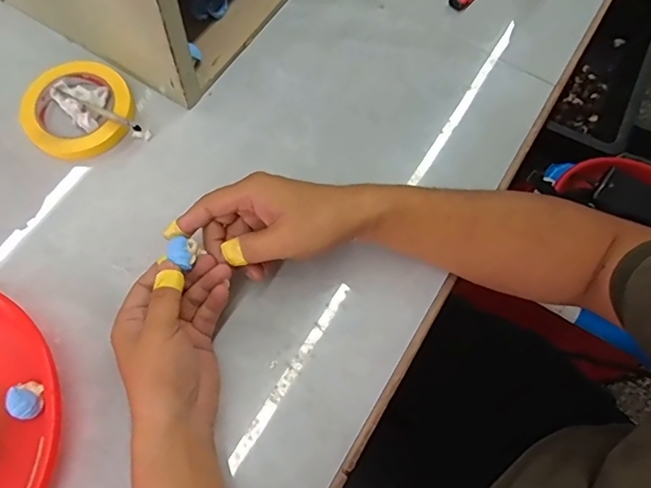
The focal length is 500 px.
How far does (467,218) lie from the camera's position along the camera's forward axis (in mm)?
422

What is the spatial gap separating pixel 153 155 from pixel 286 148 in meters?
0.134

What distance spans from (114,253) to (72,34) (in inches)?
9.99

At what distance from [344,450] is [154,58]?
1.304ft

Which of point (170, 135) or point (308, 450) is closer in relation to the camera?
point (308, 450)

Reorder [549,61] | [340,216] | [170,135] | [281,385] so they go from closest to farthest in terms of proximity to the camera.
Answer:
[340,216] < [281,385] < [170,135] < [549,61]

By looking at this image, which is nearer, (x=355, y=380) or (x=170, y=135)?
(x=355, y=380)

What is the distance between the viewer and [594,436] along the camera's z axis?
478 millimetres

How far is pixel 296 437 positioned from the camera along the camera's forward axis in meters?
0.420

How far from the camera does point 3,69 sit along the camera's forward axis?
51.5 centimetres

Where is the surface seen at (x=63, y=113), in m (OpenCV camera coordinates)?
(-0.271, -0.135, 0.498)

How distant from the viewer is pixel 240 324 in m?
0.436

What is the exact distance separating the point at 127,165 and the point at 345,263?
237 mm

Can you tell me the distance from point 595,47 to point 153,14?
1022 millimetres

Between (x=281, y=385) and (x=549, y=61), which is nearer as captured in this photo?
(x=281, y=385)

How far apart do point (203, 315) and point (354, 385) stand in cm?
14.3

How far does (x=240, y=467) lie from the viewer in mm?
402

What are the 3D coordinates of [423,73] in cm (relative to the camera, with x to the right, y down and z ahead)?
(10.9, -19.1, 56.2)

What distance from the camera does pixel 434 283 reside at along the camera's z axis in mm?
469

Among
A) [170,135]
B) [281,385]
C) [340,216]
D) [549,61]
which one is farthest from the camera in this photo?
[549,61]

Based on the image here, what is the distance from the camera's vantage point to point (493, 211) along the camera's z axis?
0.431 m

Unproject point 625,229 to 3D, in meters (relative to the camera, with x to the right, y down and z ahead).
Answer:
(0.261, -0.013, 0.448)

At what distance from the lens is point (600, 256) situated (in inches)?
17.04
